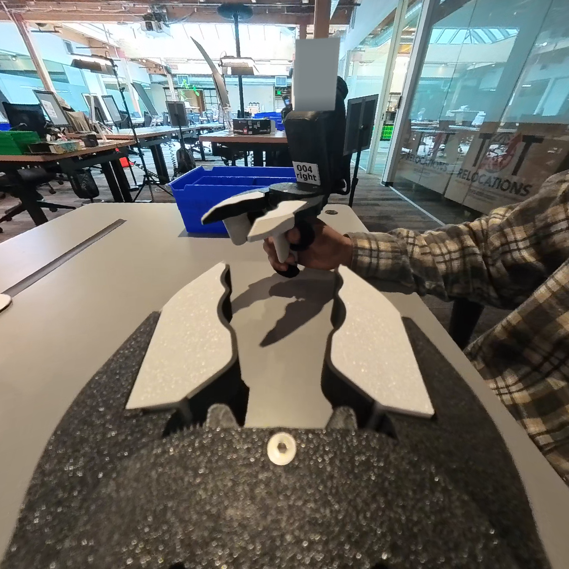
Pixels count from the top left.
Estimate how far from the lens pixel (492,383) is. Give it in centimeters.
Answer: Pixel (492,383) sits about 30.6cm away.
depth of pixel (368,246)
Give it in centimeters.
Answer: The camera is 34.3cm from pixel (368,246).
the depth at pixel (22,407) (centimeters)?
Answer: The camera is 21.0cm from pixel (22,407).
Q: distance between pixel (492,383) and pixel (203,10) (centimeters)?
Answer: roughly 766.7cm
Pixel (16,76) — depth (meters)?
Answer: Its depth is about 4.870m.
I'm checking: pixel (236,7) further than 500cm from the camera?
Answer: nope
